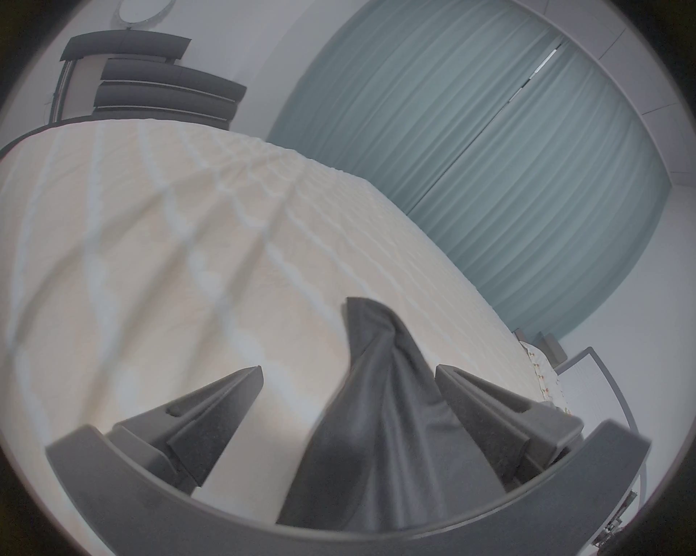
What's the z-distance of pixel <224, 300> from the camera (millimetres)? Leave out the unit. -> 110
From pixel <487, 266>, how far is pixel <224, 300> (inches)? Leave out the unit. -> 60.4
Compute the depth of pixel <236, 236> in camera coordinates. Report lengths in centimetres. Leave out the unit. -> 15.0
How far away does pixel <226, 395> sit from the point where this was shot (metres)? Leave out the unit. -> 0.058
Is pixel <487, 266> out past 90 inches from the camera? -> no
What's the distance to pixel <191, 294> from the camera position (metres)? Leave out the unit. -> 0.096
